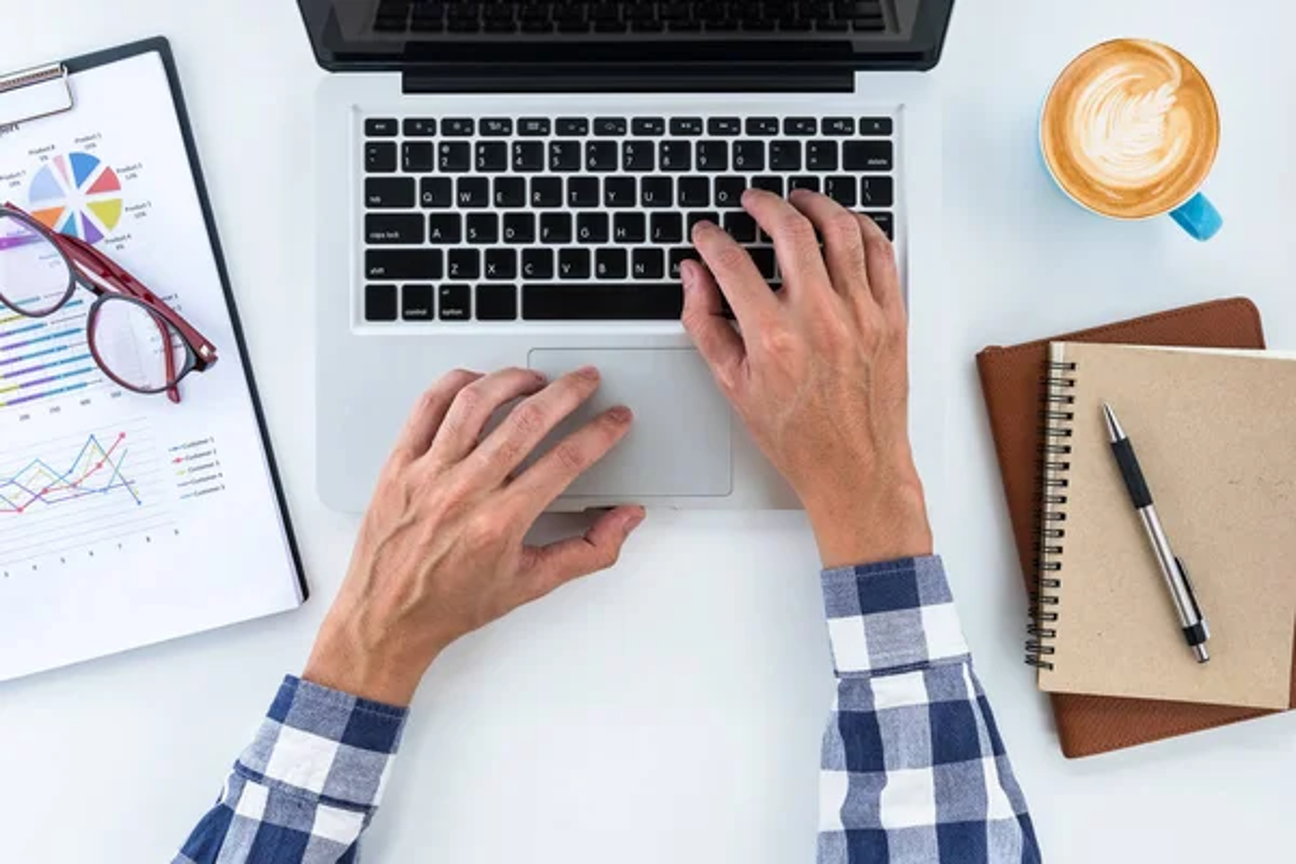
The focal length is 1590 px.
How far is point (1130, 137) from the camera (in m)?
0.814
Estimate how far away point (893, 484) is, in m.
0.796
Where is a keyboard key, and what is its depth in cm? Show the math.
Location: (603, 301)
Endpoints: (523, 303), (683, 301)
Apparent span = sqrt((683 - 523)^2 + (303 - 301)^2) = 160 px
True span: about 8.1 cm
Depth = focal length * true span / apparent span = 1590 * 8.1 / 160 = 80.5 cm
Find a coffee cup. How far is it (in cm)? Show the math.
Location: (1135, 135)
Endpoints: (1076, 59), (1212, 236)
Apparent span = sqrt((1212 - 1076)^2 + (236 - 59)^2) = 223 px
True span: about 11.4 cm
Depth = focal length * true span / apparent span = 1590 * 11.4 / 223 = 81.3 cm
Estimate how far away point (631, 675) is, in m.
0.847
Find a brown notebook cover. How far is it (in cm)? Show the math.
Location: (1024, 497)
Endpoints: (1094, 329), (1111, 748)
Apparent span = sqrt((1111 - 1094)^2 + (748 - 329)^2) = 419 px
True span: about 22.1 cm
Depth = focal length * true span / apparent span = 1590 * 22.1 / 419 = 83.9 cm
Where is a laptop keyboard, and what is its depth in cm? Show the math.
Location: (588, 208)
Endpoints: (363, 238), (891, 160)
Apparent span = sqrt((891 - 363)^2 + (238 - 160)^2) = 534 px
True span: about 27.0 cm
Depth = focal length * true span / apparent span = 1590 * 27.0 / 534 = 80.4 cm
